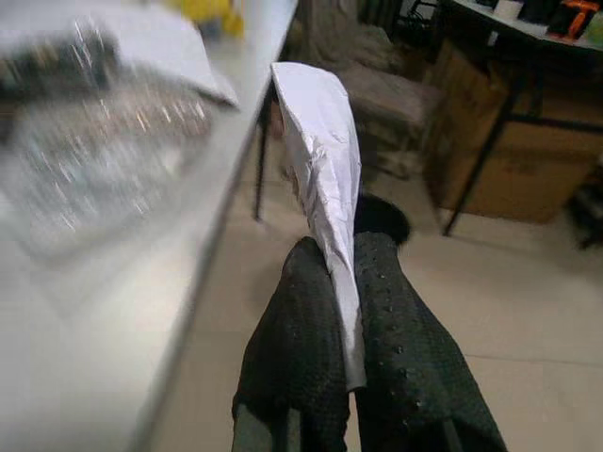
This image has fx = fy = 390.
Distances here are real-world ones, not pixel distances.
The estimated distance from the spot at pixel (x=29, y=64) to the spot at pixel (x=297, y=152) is 20.9 centimetres.
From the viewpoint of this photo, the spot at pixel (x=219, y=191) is 26.0 centimetres away.
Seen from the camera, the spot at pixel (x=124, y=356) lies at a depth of 16.3 centimetres.
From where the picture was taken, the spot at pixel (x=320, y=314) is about 6.4 centimetres away.
